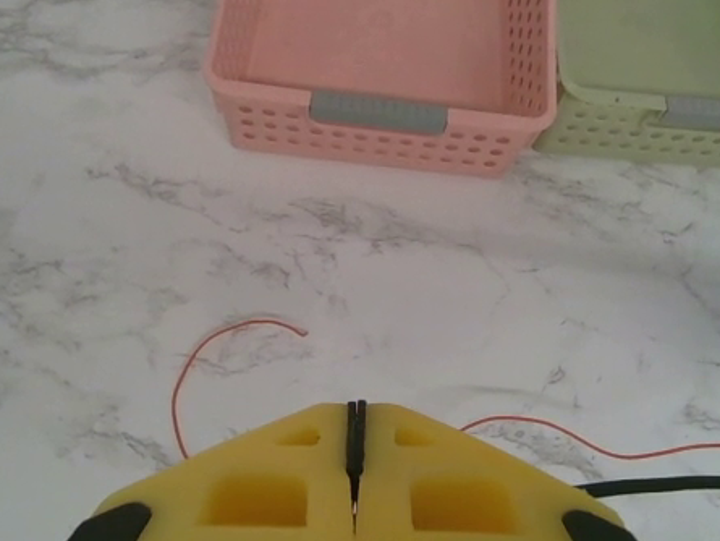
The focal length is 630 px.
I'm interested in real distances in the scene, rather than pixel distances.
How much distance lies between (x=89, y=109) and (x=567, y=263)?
1.146ft

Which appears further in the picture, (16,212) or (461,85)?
(461,85)

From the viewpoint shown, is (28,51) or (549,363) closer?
(549,363)

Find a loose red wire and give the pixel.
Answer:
[259,321]

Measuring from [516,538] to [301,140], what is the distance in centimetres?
37.2

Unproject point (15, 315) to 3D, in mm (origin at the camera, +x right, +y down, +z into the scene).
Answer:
(-210, 27, 379)

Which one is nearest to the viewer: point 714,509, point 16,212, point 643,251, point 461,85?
point 714,509

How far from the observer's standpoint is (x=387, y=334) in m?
0.396

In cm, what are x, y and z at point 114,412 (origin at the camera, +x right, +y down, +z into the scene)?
(-14.2, 8.1, 36.4)

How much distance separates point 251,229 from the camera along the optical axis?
1.363 ft

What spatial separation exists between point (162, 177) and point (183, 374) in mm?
137

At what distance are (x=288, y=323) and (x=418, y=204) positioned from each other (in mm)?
121

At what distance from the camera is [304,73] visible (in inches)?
18.23

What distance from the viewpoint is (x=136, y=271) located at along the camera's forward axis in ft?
1.303

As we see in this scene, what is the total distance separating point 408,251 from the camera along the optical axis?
0.419 meters

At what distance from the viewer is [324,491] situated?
6.9 centimetres

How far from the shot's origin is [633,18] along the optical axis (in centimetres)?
51.2

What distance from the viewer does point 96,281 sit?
392 mm
